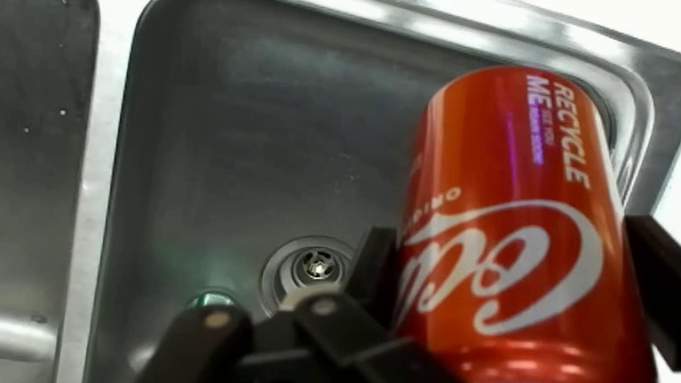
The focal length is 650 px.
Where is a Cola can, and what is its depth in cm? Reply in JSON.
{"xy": [517, 305], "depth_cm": 12.4}
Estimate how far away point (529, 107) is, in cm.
16.2
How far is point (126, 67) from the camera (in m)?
0.45
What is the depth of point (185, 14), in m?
0.52
